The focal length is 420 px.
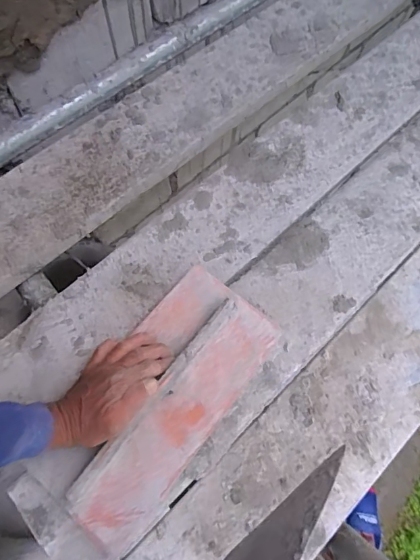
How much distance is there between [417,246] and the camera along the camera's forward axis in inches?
25.23

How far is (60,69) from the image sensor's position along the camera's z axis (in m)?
0.877

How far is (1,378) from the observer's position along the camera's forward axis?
1.873 ft

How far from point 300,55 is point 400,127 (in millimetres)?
221

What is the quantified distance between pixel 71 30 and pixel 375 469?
0.928 metres

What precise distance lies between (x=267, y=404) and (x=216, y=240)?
24.2cm

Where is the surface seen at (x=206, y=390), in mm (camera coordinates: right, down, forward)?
(-4, 139, 552)

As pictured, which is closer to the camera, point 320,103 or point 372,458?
point 372,458

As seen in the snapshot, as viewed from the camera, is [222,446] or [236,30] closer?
[222,446]

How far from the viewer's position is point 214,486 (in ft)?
1.772

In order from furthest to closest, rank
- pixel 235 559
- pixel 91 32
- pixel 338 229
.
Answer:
pixel 91 32 → pixel 338 229 → pixel 235 559

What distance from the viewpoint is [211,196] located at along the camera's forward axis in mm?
656

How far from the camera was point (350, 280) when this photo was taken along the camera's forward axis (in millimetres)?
619

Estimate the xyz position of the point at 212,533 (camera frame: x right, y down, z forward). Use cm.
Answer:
(0.3, 29.6, 52.8)

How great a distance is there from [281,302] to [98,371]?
0.263m

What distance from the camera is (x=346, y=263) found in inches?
24.61

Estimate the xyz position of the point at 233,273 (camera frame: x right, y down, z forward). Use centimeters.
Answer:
(3.5, -1.1, 62.4)

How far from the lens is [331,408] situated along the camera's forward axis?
1.878ft

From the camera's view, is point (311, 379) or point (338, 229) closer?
point (311, 379)

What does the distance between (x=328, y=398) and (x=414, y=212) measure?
32.0 centimetres

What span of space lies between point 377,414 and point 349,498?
10.7 centimetres

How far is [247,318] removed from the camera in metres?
0.580

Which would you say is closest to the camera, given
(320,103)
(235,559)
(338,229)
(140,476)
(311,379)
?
(235,559)
